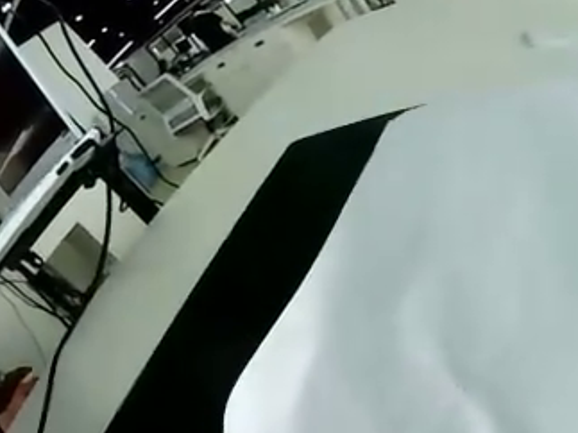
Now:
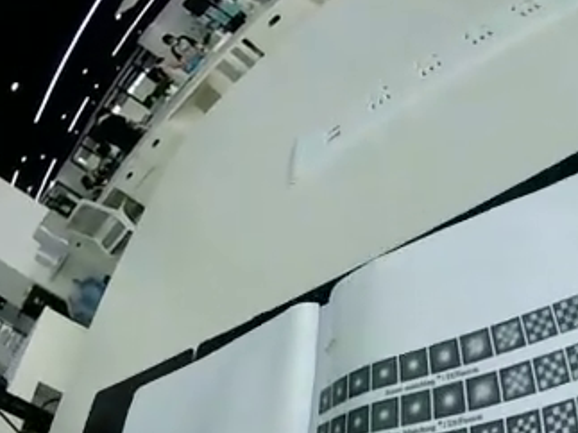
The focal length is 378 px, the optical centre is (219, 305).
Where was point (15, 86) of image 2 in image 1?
out of view
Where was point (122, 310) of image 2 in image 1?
[308, 101]
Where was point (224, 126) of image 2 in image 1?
[406, 18]
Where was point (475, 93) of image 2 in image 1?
out of view
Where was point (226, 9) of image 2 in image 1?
out of view
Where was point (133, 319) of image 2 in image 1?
[338, 100]
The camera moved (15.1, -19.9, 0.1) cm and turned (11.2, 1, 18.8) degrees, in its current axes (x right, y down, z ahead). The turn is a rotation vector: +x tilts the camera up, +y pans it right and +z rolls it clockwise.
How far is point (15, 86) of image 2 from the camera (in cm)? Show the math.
In image 1: out of view, so can't triangulate
Estimated depth ≈ 356.7 cm
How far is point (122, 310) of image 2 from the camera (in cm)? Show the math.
In image 1: (308, 101)
Lens distortion: too large to triangulate
Estimated depth ≈ 46.0 cm
